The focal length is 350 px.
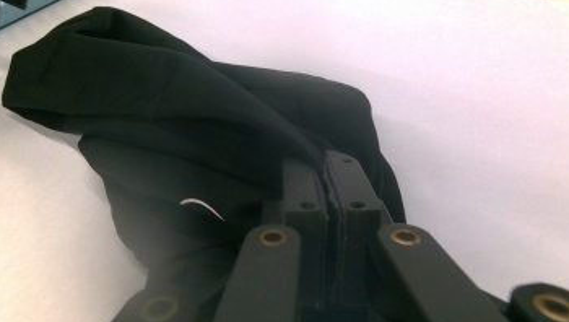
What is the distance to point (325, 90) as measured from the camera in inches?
6.70

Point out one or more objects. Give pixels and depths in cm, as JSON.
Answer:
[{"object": "cloth", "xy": [186, 127], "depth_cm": 17.7}]

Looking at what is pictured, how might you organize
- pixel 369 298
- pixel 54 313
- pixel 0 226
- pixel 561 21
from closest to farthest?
1. pixel 369 298
2. pixel 54 313
3. pixel 0 226
4. pixel 561 21

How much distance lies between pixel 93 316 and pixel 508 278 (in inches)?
7.14

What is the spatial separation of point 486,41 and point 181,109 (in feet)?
0.70

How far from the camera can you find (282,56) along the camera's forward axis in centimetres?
26.4

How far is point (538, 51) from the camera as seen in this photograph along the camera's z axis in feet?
0.76

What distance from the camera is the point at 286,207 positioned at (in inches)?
3.19

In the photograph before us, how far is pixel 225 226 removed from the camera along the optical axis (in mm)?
163

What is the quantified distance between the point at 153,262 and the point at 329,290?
111 mm

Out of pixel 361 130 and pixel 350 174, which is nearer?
pixel 350 174

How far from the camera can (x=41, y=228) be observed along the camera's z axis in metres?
0.19

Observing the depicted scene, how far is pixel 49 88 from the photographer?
0.24 metres

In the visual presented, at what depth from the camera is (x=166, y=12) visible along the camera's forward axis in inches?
13.04

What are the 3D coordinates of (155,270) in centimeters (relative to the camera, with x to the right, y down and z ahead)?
(-6.0, 5.1, 16.5)

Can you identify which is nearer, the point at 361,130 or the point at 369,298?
the point at 369,298

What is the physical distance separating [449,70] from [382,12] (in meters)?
0.09

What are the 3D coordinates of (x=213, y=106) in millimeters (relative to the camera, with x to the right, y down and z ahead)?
(-34, -26, 170)
